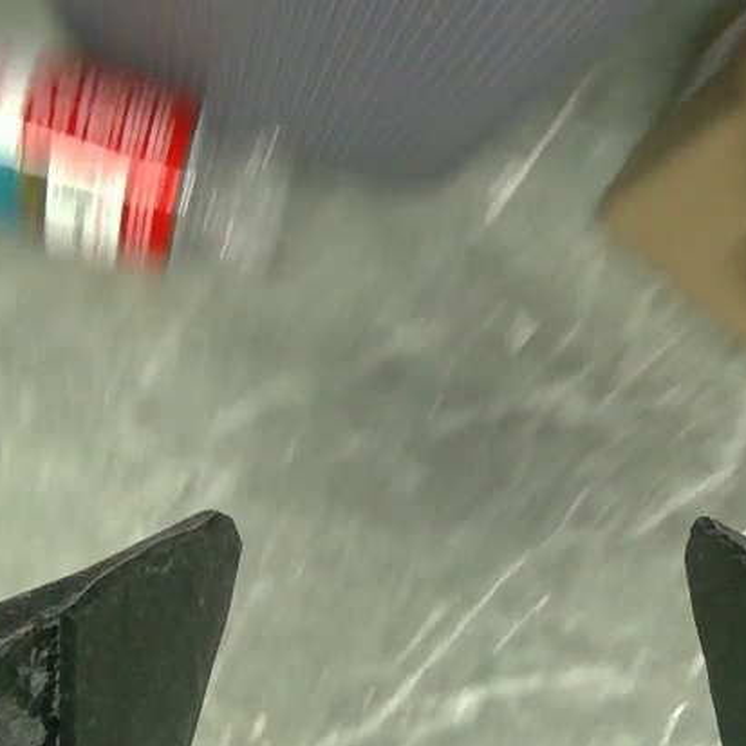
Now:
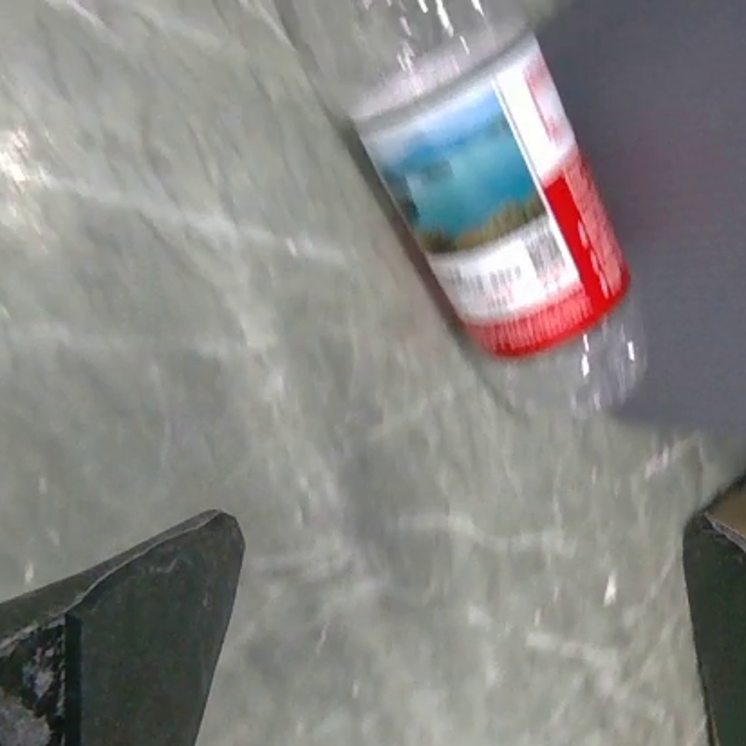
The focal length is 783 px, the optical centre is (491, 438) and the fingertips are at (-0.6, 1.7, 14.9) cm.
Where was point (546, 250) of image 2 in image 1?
[72, 190]
